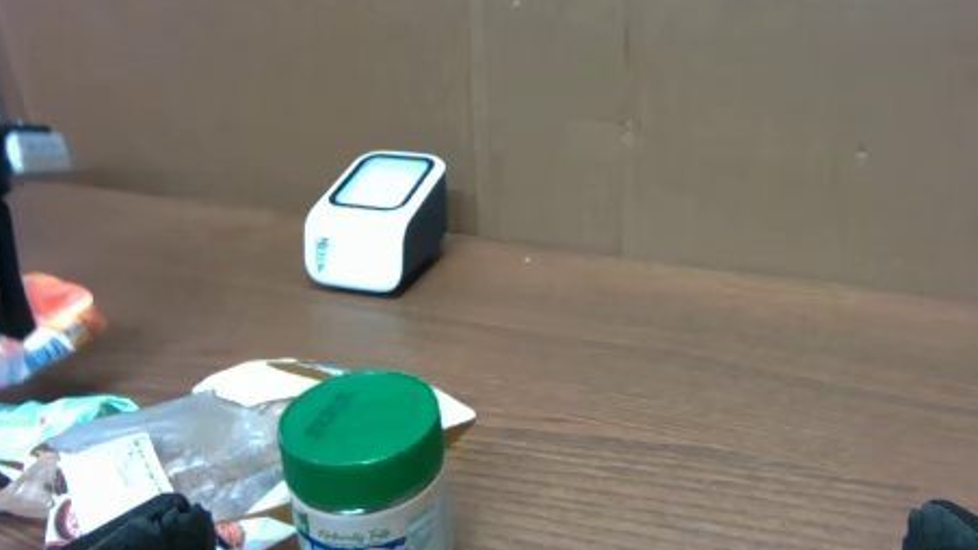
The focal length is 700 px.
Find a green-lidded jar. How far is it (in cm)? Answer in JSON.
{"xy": [358, 427], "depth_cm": 28.5}
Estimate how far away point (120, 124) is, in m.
0.82
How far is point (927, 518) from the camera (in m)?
0.09
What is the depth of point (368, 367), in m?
0.48
